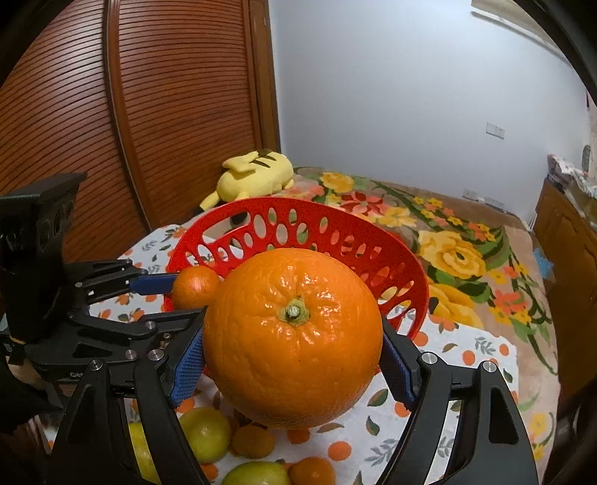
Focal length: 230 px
bed pixel - (448,231)
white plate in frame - No.
large orange position in the image - (293,347)
foreground pick, point (395,229) vs point (318,87) - Point (395,229).
